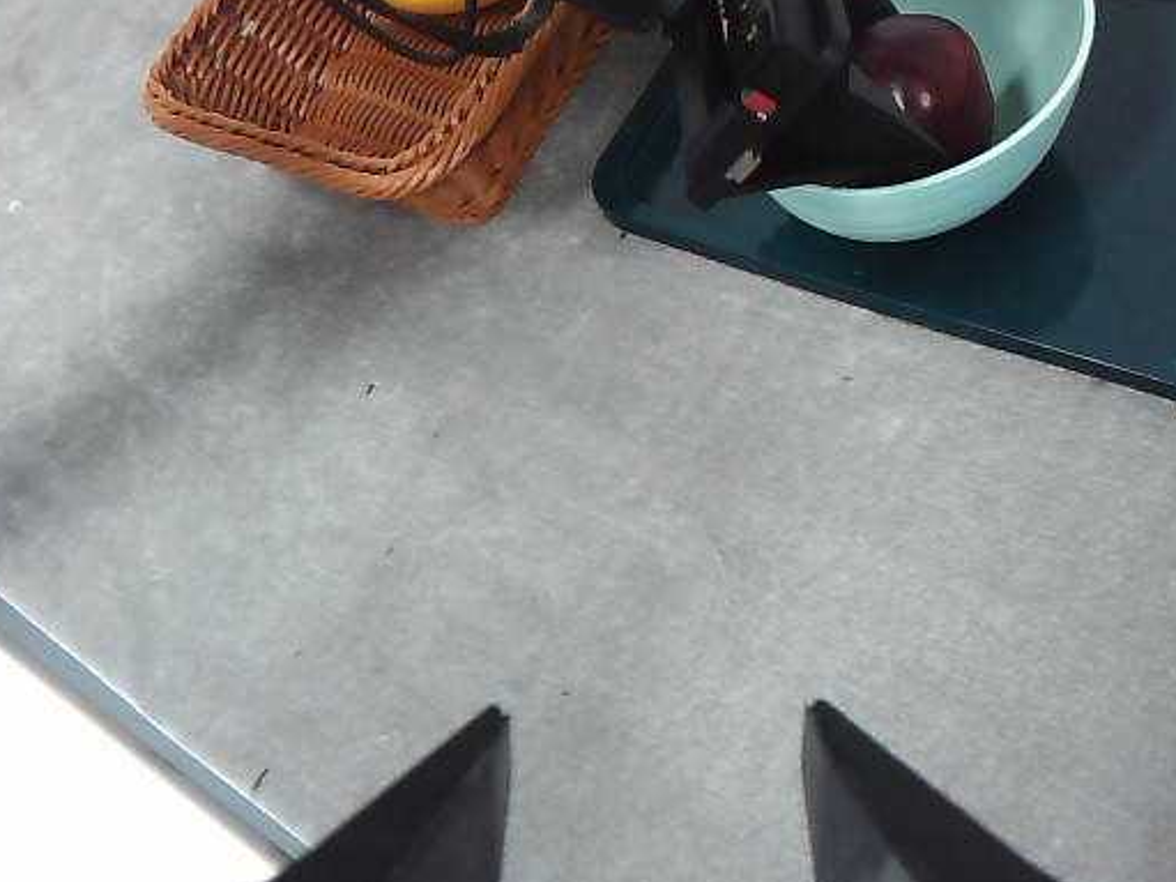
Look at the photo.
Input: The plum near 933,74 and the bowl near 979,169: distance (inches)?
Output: 1.5
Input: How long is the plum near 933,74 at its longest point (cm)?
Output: 4.9
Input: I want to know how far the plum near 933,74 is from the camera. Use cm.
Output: 32.2
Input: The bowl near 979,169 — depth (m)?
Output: 0.307
